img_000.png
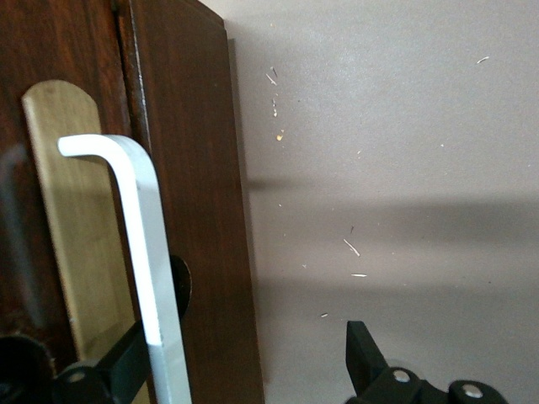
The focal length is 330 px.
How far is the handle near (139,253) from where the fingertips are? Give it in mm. Around 75 mm.
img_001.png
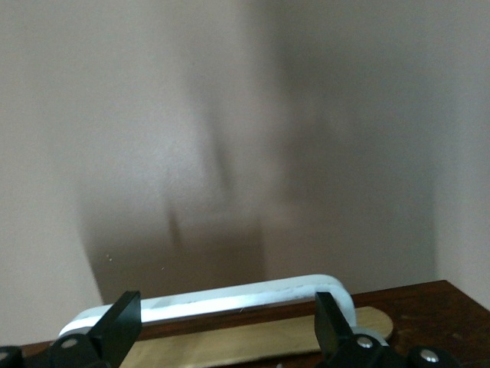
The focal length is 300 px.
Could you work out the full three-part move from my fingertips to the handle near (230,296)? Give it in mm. 1 mm to the right, then 3 mm up, then 3 mm back.
